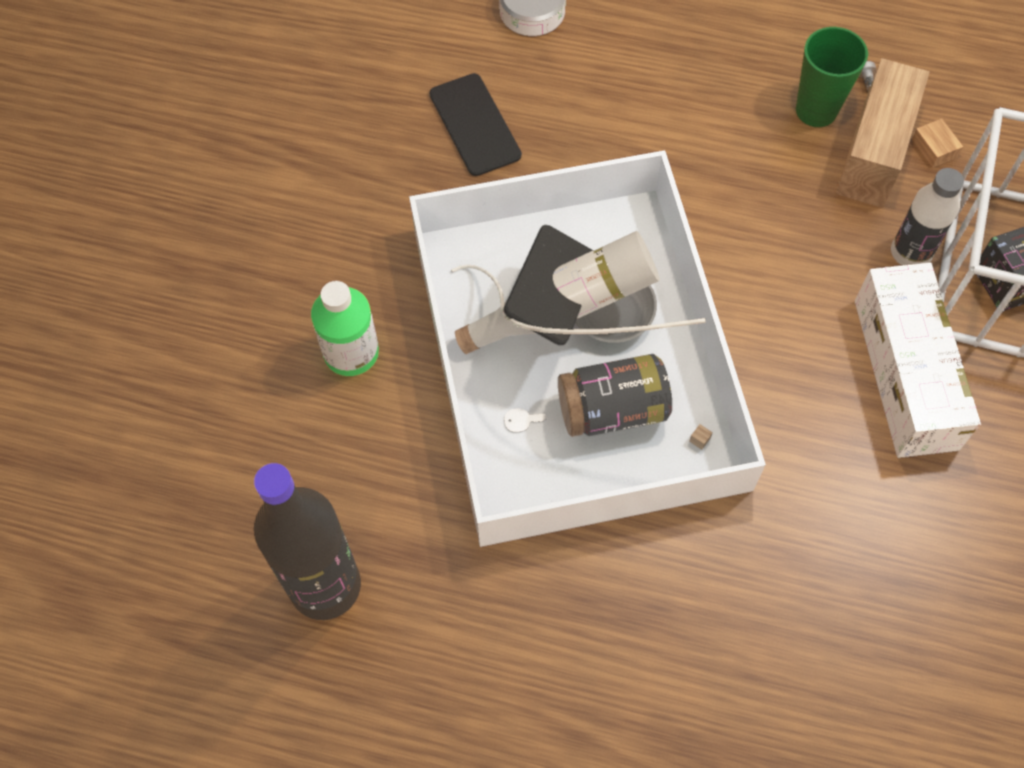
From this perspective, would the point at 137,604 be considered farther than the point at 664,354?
No

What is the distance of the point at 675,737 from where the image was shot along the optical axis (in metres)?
1.239

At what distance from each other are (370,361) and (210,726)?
423 mm

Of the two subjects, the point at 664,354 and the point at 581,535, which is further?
the point at 664,354

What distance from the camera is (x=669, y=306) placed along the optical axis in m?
1.445

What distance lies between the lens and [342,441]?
4.525ft

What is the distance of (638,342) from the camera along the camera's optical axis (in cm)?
142.5

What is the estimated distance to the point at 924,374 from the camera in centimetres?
132.8

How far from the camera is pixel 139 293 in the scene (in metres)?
1.462

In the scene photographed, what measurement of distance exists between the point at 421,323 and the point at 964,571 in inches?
25.53

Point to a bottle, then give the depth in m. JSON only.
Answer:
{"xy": [580, 286], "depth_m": 1.344}

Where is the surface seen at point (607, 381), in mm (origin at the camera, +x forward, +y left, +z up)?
(1322, -101, 3)

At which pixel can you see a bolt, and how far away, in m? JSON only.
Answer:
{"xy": [868, 73], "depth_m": 1.570}

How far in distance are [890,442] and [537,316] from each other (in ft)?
1.361

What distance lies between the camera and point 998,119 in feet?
4.516

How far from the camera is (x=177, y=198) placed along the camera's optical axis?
1519 millimetres

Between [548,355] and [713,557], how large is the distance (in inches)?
11.50

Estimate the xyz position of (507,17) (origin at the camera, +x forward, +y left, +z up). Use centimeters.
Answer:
(160.8, 0.6, 47.0)

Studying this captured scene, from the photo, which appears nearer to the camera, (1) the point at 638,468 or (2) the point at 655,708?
(2) the point at 655,708
